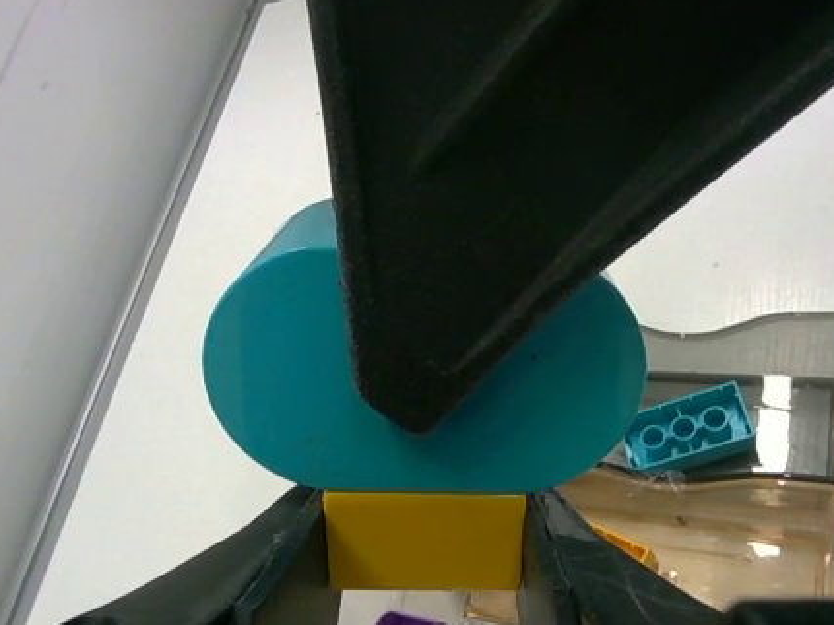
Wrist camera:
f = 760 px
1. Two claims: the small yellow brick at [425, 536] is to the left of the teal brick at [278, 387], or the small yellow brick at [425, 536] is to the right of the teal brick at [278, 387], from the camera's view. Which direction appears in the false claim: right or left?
Left.
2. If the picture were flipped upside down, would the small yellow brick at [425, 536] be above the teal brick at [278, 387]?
Yes.
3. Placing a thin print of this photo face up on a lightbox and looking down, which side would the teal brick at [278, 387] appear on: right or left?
Left.
